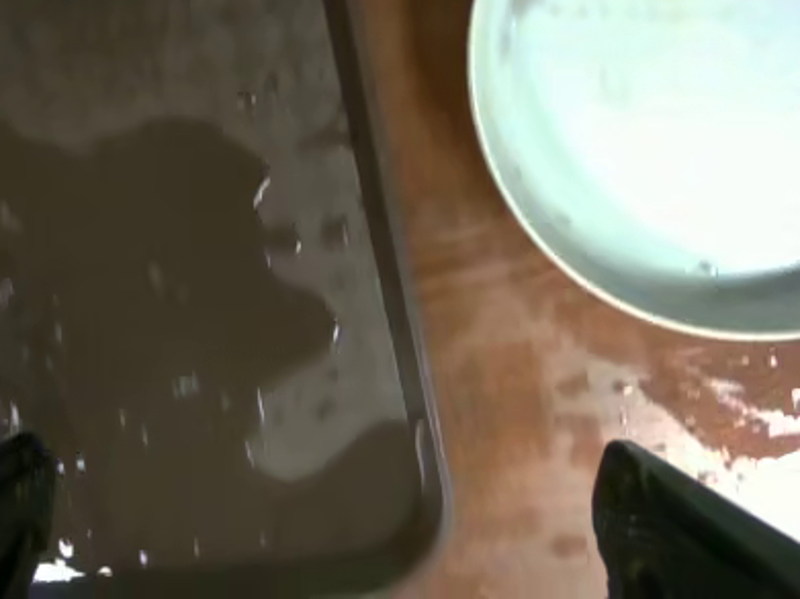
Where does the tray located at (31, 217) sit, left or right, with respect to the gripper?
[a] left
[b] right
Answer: a
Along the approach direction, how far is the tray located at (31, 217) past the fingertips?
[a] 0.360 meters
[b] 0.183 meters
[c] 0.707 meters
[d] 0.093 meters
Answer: b
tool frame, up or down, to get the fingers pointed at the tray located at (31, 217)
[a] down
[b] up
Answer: a
